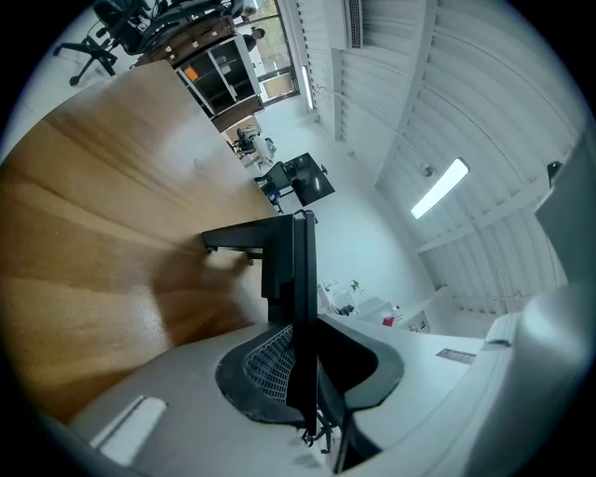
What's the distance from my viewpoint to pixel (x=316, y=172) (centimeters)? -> 251
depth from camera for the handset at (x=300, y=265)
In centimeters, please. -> 9
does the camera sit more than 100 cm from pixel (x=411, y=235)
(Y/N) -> Y
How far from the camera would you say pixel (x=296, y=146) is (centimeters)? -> 322
